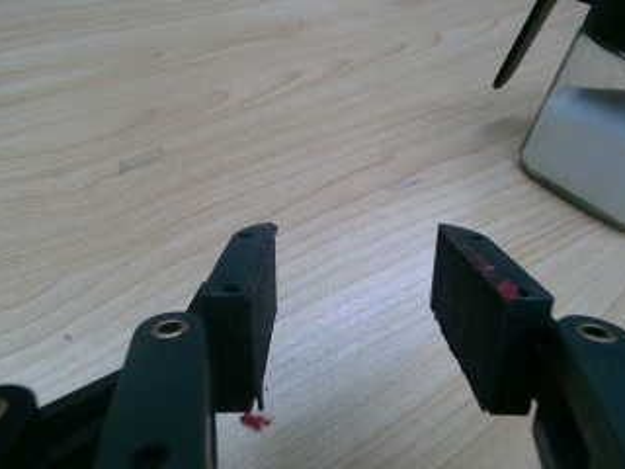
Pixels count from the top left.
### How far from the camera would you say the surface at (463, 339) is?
The depth of the surface at (463, 339) is 8.6 cm.

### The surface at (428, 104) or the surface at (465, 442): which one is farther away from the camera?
Of the surface at (428, 104) and the surface at (465, 442), the camera is farther from the surface at (428, 104).

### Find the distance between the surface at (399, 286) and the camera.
The surface at (399, 286) sits 16.1 cm from the camera.

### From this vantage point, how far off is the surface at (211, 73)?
The camera sees the surface at (211, 73) at a depth of 25.7 cm.

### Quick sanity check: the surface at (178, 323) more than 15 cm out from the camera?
no

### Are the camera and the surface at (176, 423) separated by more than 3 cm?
yes

